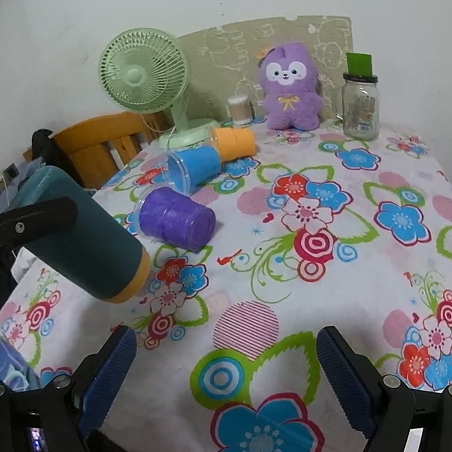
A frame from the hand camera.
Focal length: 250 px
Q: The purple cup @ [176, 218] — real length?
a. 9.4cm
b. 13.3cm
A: a
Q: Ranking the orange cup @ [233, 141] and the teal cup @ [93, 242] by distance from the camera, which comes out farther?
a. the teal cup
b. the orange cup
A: b
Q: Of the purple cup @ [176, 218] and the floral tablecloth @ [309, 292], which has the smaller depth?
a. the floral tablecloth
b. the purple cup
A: a
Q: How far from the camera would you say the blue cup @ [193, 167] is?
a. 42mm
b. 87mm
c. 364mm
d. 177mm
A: c
